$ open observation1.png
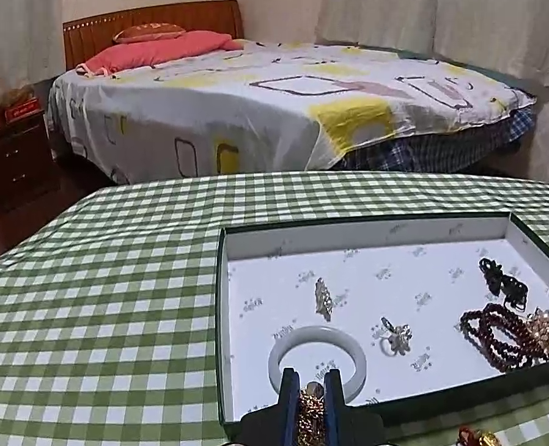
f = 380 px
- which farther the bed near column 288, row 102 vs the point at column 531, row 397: The bed near column 288, row 102
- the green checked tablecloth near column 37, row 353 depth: 10.8 inches
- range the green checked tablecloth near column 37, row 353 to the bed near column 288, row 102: 22.3 inches
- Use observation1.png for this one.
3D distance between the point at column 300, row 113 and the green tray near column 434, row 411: 20.8 inches
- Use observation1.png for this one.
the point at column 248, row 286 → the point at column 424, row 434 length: 7.8 inches
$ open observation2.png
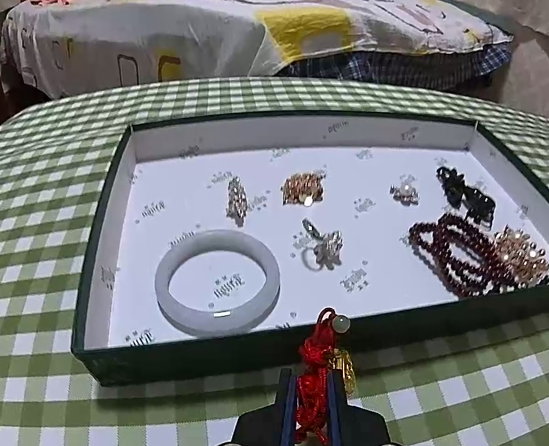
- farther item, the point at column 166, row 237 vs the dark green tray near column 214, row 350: The point at column 166, row 237
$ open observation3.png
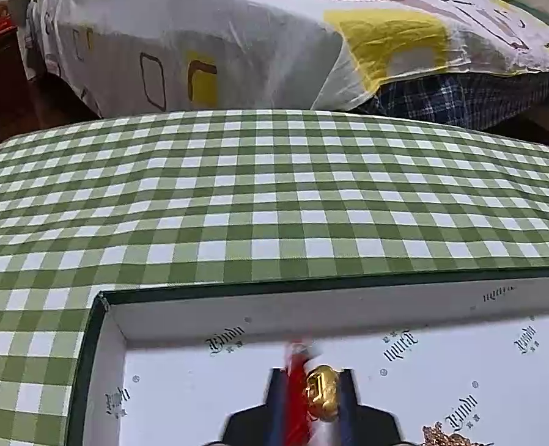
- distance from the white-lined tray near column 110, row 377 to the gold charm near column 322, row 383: 3.3 inches
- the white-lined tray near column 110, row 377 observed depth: 5.2 inches
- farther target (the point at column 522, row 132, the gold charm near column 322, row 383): The point at column 522, row 132
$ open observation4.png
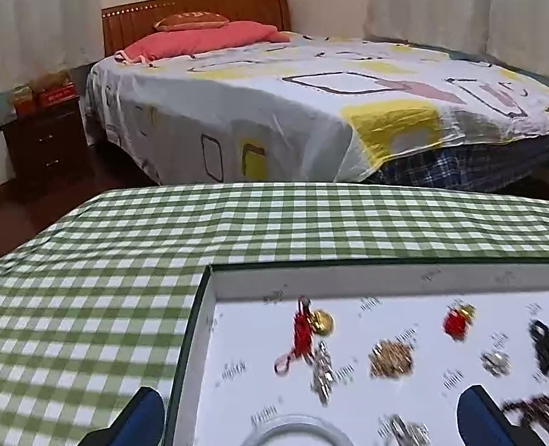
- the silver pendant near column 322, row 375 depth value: 9.1 inches
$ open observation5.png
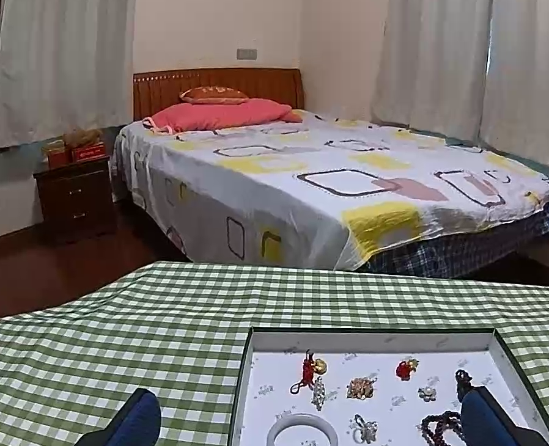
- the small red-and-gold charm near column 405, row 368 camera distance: 16.0 inches
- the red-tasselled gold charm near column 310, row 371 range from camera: 16.4 inches
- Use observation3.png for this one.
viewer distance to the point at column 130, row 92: 29.9 inches
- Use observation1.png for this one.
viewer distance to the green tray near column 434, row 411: 8.1 inches
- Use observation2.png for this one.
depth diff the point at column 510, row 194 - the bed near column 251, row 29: -8.9 inches
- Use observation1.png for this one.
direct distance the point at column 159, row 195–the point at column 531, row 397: 21.3 inches
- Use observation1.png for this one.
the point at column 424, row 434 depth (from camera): 7.8 inches
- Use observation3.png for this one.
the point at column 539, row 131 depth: 53.5 inches
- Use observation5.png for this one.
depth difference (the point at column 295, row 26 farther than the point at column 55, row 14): 43.8 inches
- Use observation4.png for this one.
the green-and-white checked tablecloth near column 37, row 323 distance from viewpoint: 11.5 inches
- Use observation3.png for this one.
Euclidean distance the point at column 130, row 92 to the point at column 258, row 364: 30.4 inches
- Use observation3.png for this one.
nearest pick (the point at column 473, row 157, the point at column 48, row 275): The point at column 48, row 275
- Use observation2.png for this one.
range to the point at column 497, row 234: 9.7 inches
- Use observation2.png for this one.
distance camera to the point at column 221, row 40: 22.3 inches
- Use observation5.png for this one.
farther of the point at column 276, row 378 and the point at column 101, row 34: The point at column 101, row 34
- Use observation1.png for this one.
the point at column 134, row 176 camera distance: 49.0 inches
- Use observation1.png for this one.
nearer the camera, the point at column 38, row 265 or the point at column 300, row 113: The point at column 38, row 265
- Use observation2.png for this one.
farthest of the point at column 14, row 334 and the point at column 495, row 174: The point at column 495, row 174
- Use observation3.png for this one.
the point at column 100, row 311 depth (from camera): 5.2 inches
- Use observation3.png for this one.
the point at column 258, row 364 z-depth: 5.9 inches
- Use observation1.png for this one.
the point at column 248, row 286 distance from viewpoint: 13.3 inches
